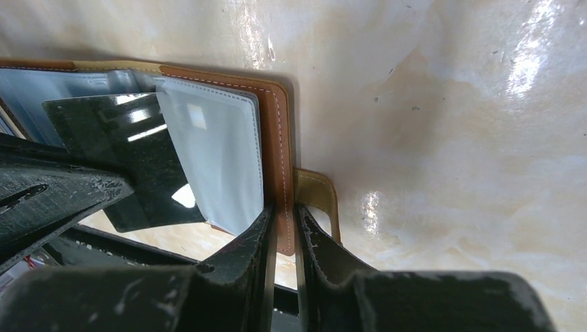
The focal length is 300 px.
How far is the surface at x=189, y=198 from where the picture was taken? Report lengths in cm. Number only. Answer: 16.5
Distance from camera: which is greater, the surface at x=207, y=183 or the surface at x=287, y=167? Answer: surface at x=207, y=183
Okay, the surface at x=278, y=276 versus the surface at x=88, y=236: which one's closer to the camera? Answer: surface at x=278, y=276
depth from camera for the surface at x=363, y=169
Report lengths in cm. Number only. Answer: 12.0
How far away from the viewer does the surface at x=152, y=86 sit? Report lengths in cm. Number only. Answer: 12.7
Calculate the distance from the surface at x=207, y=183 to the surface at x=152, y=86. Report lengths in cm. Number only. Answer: 5.1
